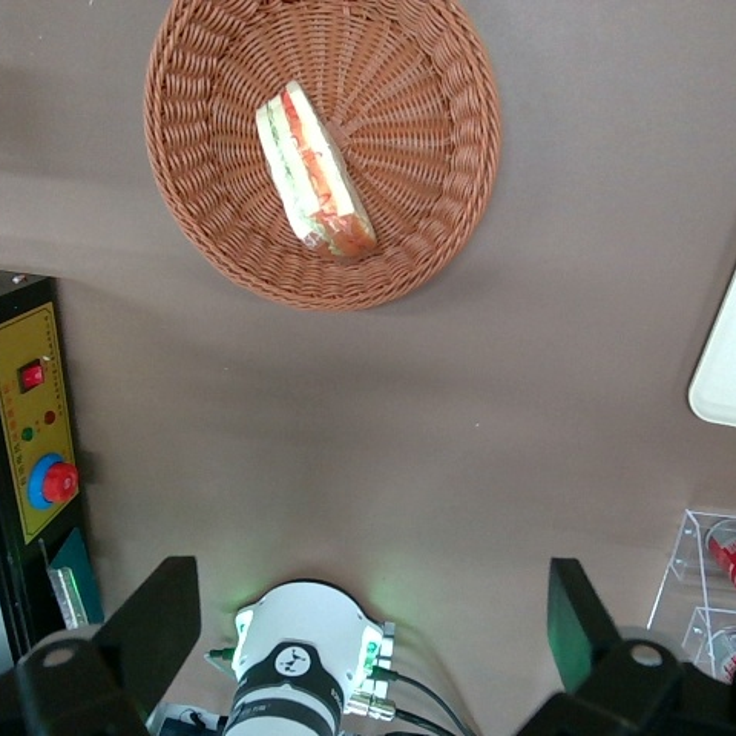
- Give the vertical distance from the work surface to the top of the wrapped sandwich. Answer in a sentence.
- Measured up from the work surface, the highest point of the wrapped sandwich is at 127 millimetres.
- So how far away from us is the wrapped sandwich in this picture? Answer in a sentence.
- The distance between the lens and the wrapped sandwich is 450 millimetres.
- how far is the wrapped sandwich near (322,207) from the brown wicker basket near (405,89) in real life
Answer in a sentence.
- From the brown wicker basket near (405,89) to the wrapped sandwich near (322,207) it is 152 millimetres.
